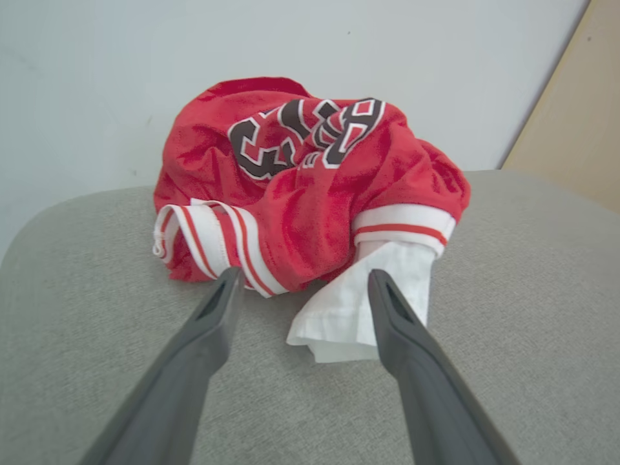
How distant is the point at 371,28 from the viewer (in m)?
0.659

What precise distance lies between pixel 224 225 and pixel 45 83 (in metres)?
0.473

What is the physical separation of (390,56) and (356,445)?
760mm

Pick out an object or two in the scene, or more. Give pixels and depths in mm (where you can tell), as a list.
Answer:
- white cloth (349, 310): 170 mm
- red jersey (297, 180)

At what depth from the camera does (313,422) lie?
0.169 metres

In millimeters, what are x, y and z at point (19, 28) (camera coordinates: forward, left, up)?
(412, 385, 272)

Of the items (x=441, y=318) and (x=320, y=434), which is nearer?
(x=320, y=434)

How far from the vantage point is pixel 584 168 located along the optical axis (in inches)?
35.13

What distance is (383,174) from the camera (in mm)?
174

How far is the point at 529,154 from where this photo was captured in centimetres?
101.0

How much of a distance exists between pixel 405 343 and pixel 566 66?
1.200 m

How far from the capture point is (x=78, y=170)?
0.537 metres

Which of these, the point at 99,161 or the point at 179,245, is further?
the point at 99,161

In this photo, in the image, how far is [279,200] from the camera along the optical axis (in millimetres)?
192

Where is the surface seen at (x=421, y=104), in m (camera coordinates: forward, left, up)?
(0.827, -0.285, 0.325)

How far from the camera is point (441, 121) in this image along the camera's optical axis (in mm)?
894

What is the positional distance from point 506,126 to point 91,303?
1.229m

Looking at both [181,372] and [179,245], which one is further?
[179,245]
